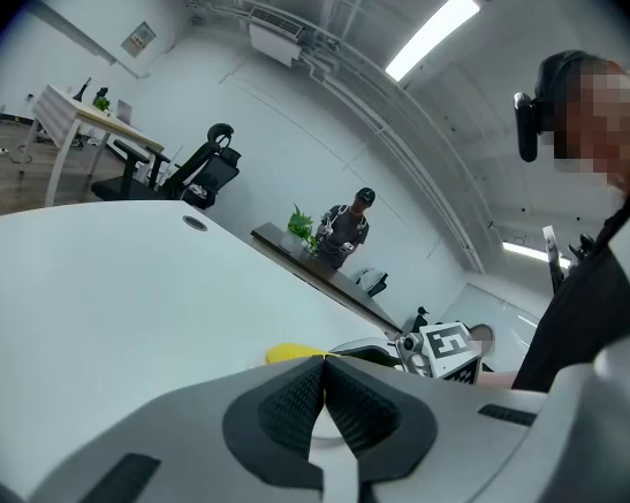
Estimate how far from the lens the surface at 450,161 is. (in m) 2.40 metres
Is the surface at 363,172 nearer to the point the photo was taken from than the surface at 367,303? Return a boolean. false
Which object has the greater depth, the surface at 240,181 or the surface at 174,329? the surface at 240,181
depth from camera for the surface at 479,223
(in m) 2.88 metres
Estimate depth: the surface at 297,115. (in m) 2.45 metres
